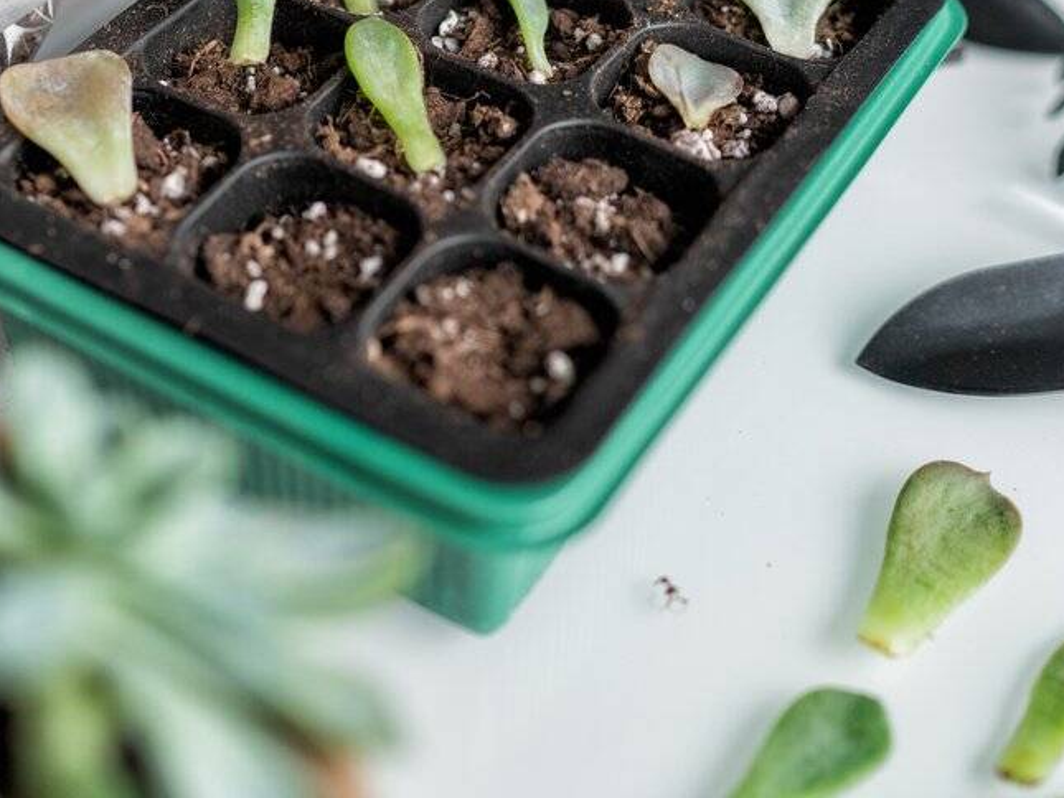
Q: What's the grasp width for the rooted succulent cutting at [937, 553], in inches?
A: 0.8 inches
Q: Okay, and how long is the rooted succulent cutting at [937, 553], in inches?
A: 1.5 inches
Q: Roughly how far is the rooted succulent cutting at [937, 553] from the seed starting tray at [456, 234] in the actual scene, in inches?
A: 4.1 inches
Q: From the camera, how far is the rooted succulent cutting at [937, 553], in inches?
A: 15.5 inches
